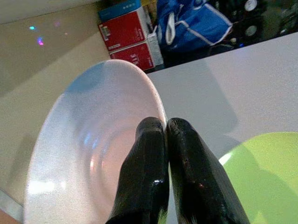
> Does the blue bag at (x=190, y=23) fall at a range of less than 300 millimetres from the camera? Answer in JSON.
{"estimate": false}
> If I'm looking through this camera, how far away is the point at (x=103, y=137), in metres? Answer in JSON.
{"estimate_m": 0.191}
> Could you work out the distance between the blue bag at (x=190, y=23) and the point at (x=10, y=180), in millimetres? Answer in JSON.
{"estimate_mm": 683}
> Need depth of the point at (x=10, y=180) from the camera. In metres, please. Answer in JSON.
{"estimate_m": 0.238}
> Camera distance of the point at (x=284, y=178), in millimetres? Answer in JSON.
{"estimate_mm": 216}
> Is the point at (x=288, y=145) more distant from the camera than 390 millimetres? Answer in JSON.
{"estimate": false}
